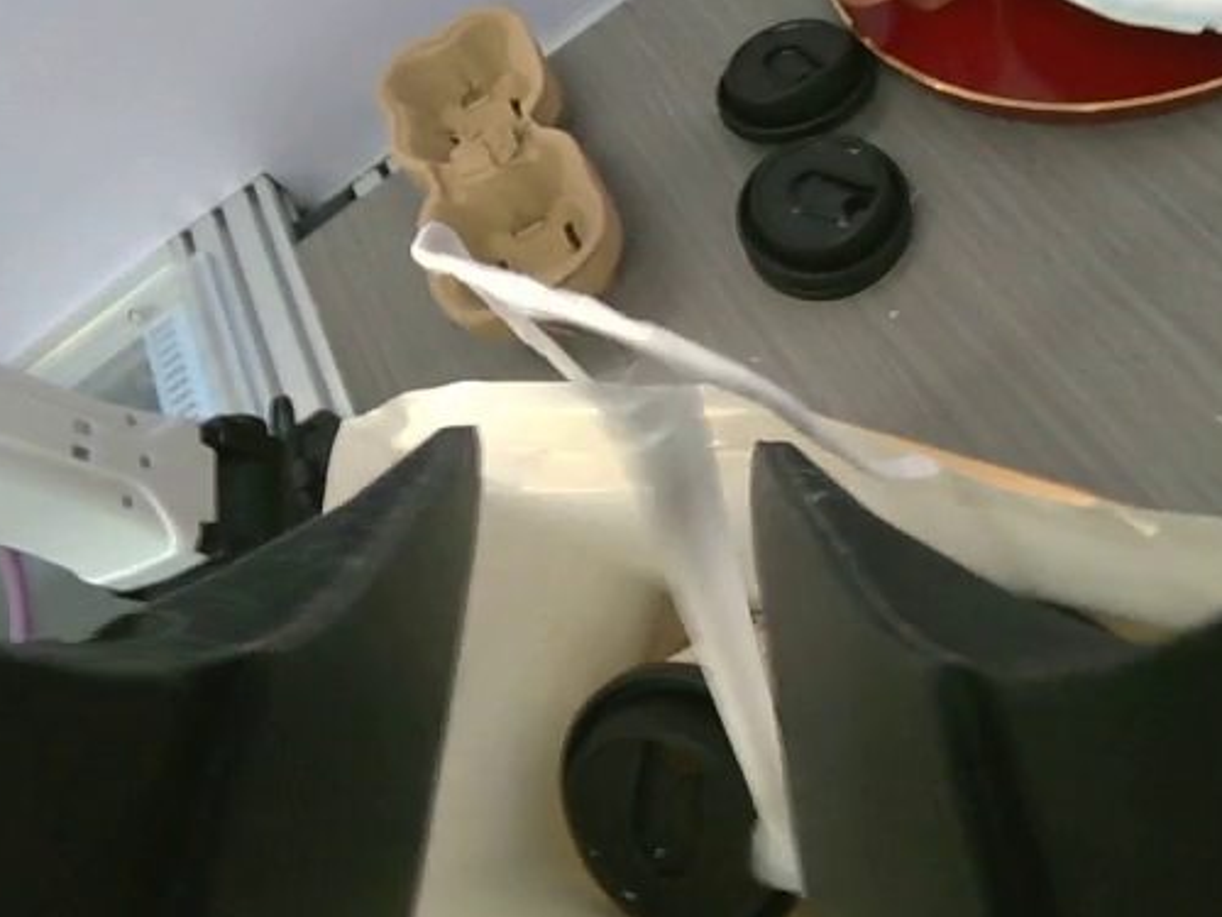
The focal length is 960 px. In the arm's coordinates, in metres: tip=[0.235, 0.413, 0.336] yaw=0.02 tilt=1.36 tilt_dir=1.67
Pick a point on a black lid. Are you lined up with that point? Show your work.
Black lid: at (802, 74)
Spot straight below the gripper: (891, 700)
Offset right in the image ≈ -0.004 m
Offset up in the image ≈ 0.317 m
Image right, in the arm's axes = (cos(yaw), sin(yaw)) = (cos(0.02), sin(0.02)) = (1.000, 0.020)
Image up, in the arm's axes = (-sin(yaw), cos(yaw)) = (-0.020, 1.000)
Move = offset right × image right + offset up × image up = -0.004 × (1.000, 0.020) + 0.317 × (-0.020, 1.000) = (-0.010, 0.317) m
Goal = tip + move = (0.235, 0.413) + (-0.010, 0.317) = (0.225, 0.730) m
Distance to move = √((-0.010)² + 0.317²) = 0.317 m
Lined up (within 0.02 m)? 0.317 ≥ 0.02, so no
